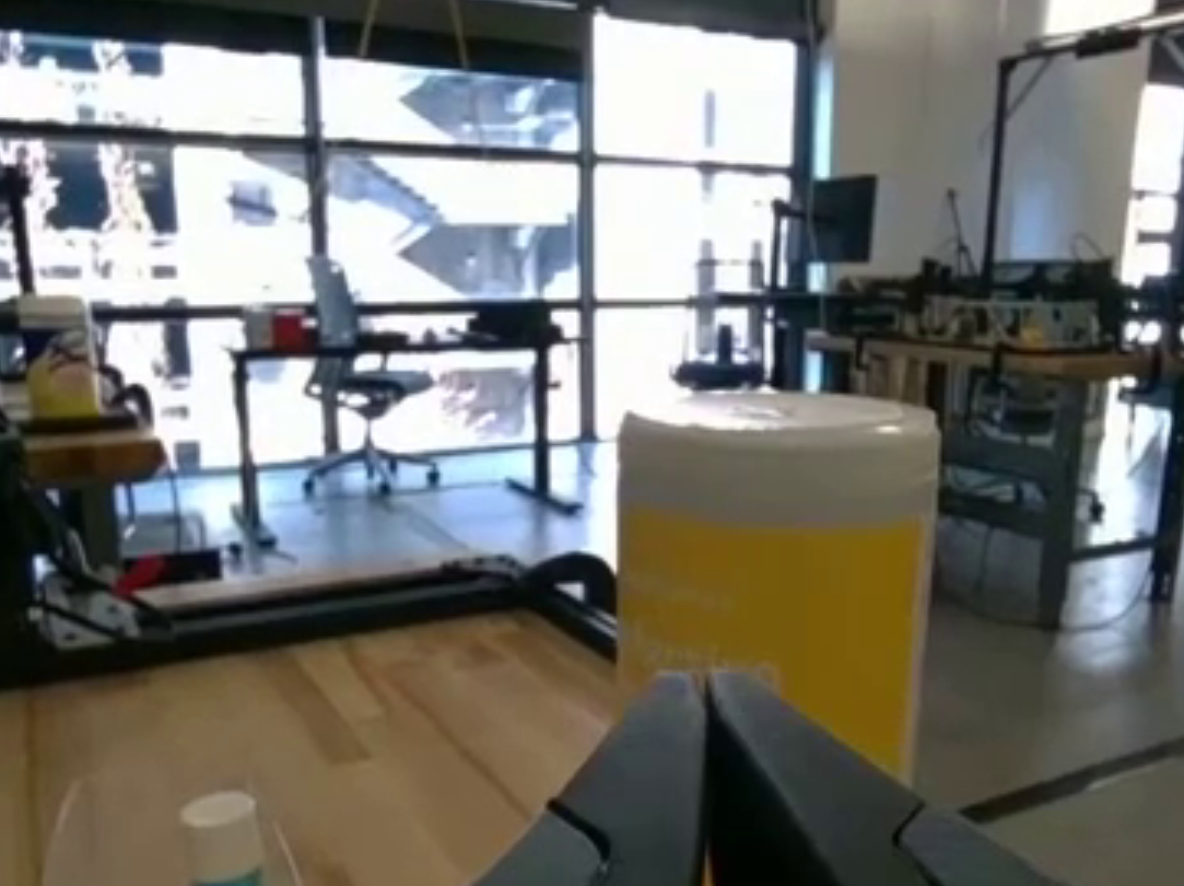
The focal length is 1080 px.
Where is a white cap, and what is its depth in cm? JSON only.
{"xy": [224, 851], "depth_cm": 32.9}
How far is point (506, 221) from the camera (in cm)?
499.4
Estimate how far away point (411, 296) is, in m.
4.859
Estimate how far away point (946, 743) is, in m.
2.486
